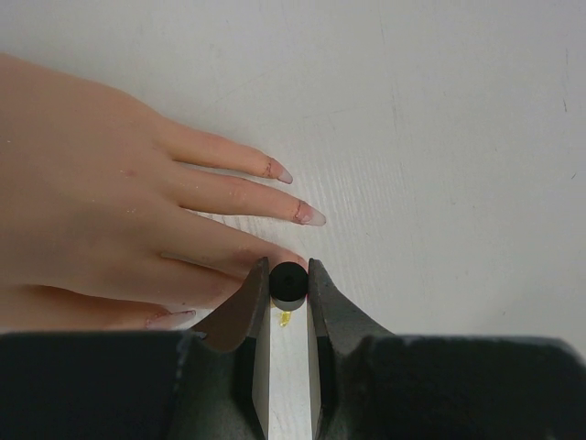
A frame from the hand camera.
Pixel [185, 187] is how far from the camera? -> I'd estimate 0.134 m.
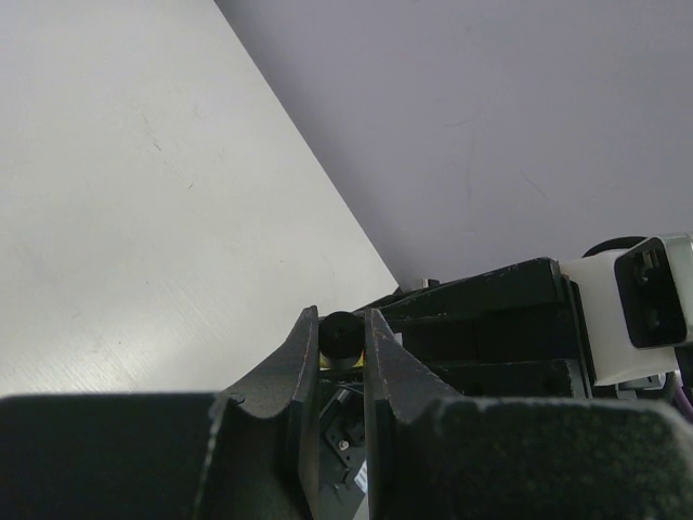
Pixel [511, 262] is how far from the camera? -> I'd estimate 0.781 m.
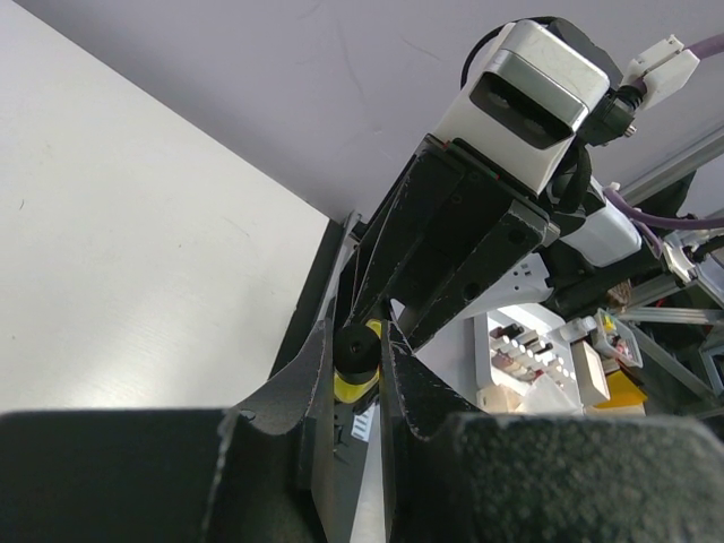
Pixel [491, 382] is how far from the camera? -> I'd estimate 0.786 m.
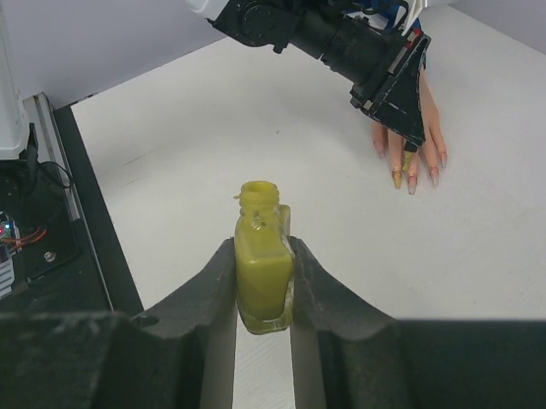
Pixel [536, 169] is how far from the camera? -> I'd estimate 0.487 m.
